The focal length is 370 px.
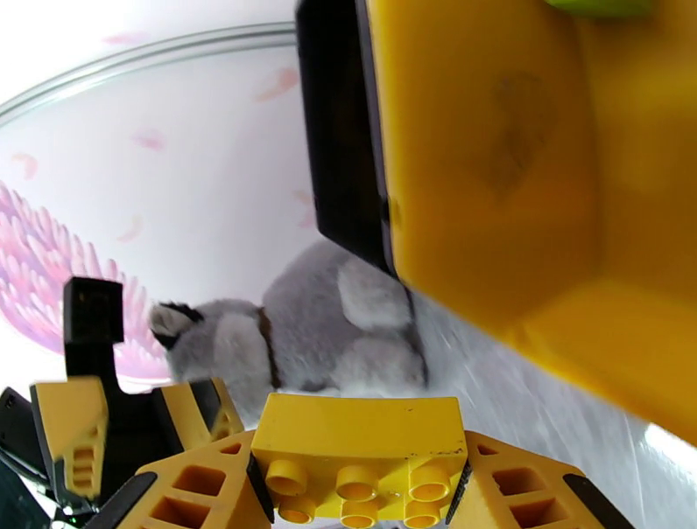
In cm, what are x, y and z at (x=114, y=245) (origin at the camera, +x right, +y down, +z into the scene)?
(-35.5, -2.9, 47.4)

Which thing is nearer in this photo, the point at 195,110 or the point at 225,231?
the point at 195,110

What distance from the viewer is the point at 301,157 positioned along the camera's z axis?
517 millimetres

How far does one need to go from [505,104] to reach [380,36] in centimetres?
3.8

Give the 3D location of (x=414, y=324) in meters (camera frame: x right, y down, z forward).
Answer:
(0.054, 0.049, 0.299)

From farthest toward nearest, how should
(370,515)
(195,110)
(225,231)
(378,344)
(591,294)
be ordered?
(225,231) → (195,110) → (378,344) → (591,294) → (370,515)

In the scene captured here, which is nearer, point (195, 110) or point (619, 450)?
point (619, 450)

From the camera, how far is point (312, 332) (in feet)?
0.936

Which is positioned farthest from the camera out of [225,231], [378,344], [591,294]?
[225,231]

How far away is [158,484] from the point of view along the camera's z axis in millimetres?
58

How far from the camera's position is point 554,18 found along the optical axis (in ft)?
0.282

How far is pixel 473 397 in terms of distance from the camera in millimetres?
220

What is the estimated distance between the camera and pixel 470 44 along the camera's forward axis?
81mm

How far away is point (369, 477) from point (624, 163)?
4.61 inches

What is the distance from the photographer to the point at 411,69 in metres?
0.079

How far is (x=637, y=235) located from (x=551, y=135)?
4.4 centimetres

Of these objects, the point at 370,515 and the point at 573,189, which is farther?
the point at 573,189

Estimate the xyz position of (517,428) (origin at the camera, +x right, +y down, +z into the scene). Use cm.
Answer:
(9.3, 9.1, 17.5)

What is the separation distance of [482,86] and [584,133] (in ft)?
0.147

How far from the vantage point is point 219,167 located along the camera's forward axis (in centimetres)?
48.9

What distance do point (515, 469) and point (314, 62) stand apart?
0.675ft

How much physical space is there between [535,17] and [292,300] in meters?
0.258

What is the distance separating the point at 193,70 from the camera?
17.03 inches
